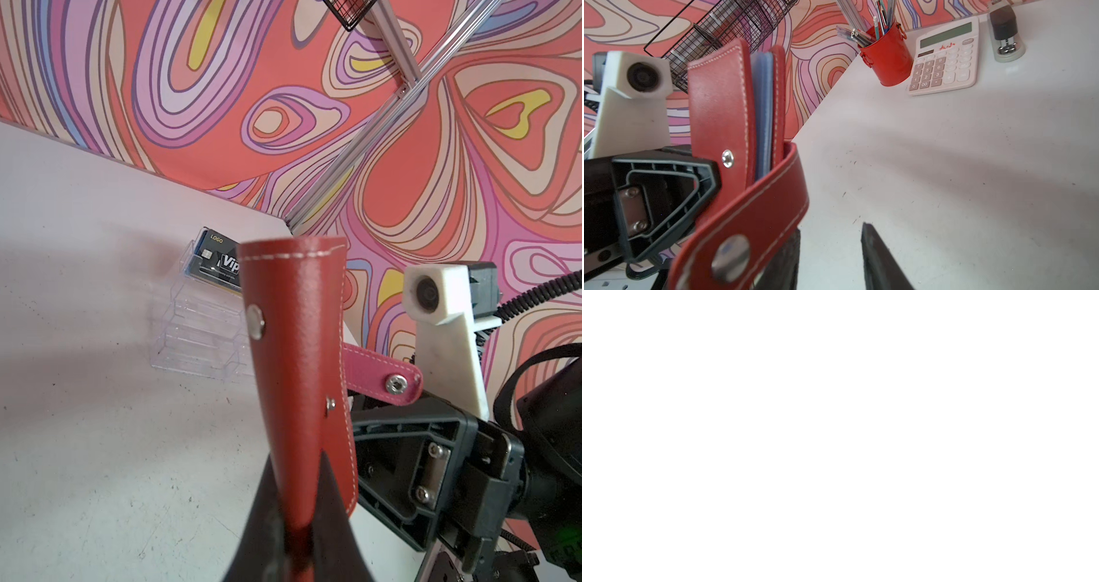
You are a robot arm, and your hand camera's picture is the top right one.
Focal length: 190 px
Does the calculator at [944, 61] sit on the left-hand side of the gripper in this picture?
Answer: no
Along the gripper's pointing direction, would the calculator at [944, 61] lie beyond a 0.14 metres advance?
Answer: yes
